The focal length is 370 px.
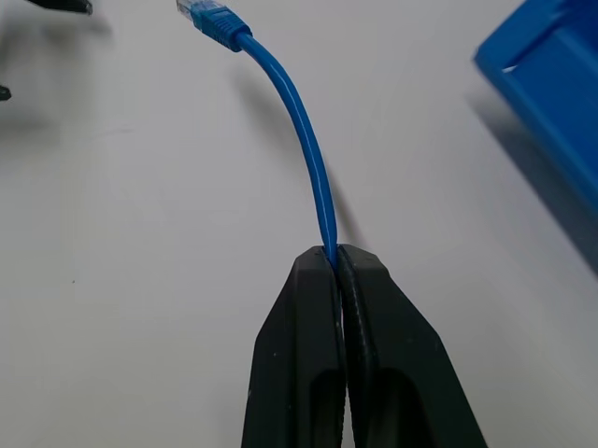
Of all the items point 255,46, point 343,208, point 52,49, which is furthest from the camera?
point 52,49

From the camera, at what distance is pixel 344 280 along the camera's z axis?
0.081 meters

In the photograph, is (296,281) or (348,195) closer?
(296,281)

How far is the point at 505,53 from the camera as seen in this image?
0.477 feet

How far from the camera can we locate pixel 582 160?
0.422ft

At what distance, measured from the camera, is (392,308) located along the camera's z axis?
0.069 m

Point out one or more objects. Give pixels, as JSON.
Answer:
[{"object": "small clear plug", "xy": [202, 7]}, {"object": "blue cable", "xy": [301, 121]}]

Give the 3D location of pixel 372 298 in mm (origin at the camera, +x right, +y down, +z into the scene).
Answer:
(15, 14, 71)

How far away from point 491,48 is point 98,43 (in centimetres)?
21.4

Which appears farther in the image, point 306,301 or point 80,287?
point 80,287

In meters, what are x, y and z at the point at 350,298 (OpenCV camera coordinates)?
(0.011, 0.015, 0.075)

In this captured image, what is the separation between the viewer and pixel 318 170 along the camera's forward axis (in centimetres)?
10.1

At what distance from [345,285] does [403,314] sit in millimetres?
15

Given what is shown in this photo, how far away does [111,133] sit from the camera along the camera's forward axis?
0.624 ft

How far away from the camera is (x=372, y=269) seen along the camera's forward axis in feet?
0.258

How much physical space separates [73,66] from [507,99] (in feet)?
0.754

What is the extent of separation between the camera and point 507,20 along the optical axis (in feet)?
0.473

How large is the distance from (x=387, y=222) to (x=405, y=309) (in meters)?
0.094
